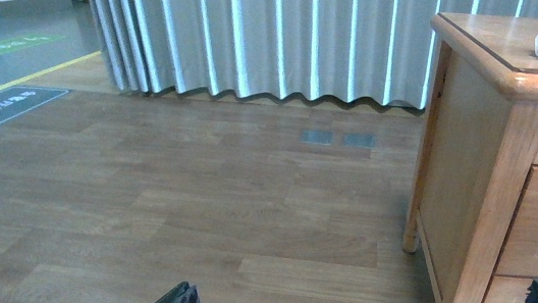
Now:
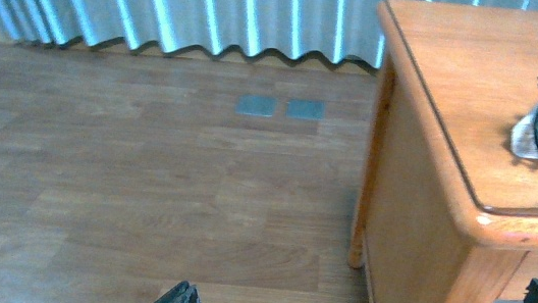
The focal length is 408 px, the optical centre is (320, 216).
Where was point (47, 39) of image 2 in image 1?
[147, 88]
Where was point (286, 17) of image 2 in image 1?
[343, 68]
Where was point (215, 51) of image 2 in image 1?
[282, 97]
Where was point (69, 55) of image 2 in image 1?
[162, 101]
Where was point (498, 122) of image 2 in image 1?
[527, 48]
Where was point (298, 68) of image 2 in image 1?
[351, 111]
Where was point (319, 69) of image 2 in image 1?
[369, 113]
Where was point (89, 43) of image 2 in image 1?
[179, 91]
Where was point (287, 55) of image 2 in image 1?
[343, 99]
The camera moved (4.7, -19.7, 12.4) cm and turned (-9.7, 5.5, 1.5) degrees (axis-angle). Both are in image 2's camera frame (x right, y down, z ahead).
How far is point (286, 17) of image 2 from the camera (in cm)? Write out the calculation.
Same point in image 1: (343, 68)
Lens distortion: small
With the camera's turn undone = (343, 68) rotated by (9.7, -5.5, -1.5) degrees = (299, -16)
Shift in y = -16 - 17 = -33 px
Pixels from centre = -16 - 216 = -232 px
Depth = (focal length * move down - pixels from centre * move ahead) / shift = (408 * (-19.7) - (-232) * 12.4) / (-33) = (-8037.6 - (-2876.8)) / (-33) = -5160.8 / (-33) = 156.4 cm
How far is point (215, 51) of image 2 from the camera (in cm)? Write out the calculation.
Same point in image 1: (282, 97)
Lens distortion: small
With the camera's turn undone = (282, 97) rotated by (9.7, -5.5, -1.5) degrees = (234, 17)
Shift in y = 17 - 51 = -34 px
Pixels from centre = 17 - 216 = -199 px
Depth = (focal length * move down - pixels from centre * move ahead) / shift = (408 * (-19.7) - (-199) * 12.4) / (-34) = (-8037.6 - (-2467.6)) / (-34) = -5570 / (-34) = 163.8 cm
